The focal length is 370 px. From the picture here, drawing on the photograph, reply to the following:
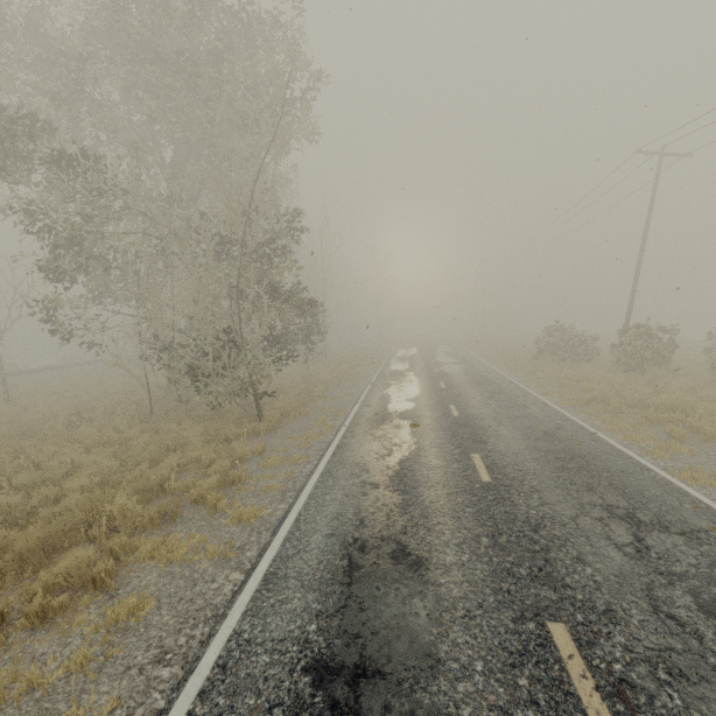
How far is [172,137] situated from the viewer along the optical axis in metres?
15.0

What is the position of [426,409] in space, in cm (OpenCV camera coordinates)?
(244, 188, 1329)

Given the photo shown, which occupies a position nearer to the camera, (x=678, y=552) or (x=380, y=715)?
(x=380, y=715)

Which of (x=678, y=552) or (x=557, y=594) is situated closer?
(x=557, y=594)

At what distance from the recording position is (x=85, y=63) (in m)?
12.5

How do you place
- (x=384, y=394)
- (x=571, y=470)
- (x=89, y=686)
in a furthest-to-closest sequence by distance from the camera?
1. (x=384, y=394)
2. (x=571, y=470)
3. (x=89, y=686)

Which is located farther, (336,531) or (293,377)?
(293,377)

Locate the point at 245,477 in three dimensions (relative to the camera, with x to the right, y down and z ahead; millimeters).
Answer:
(-2677, 2866, 8869)

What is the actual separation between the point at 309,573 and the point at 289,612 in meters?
0.69

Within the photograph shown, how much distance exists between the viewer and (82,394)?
2088cm

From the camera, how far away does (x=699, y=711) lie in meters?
3.01

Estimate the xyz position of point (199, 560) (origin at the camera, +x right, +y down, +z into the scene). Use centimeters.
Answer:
(-247, 317, 580)

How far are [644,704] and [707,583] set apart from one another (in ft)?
7.46

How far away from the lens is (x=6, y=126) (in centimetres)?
941

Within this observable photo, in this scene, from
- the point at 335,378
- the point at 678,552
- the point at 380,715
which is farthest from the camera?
the point at 335,378

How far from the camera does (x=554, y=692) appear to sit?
3223mm

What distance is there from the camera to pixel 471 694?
3.25 m

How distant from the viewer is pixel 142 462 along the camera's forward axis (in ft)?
32.2

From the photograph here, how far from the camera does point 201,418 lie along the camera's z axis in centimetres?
1447

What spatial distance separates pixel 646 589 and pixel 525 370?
19.5 metres

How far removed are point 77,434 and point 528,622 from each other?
13589mm

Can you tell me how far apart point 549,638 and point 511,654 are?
0.48 m

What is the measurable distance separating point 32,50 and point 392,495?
18.3 meters
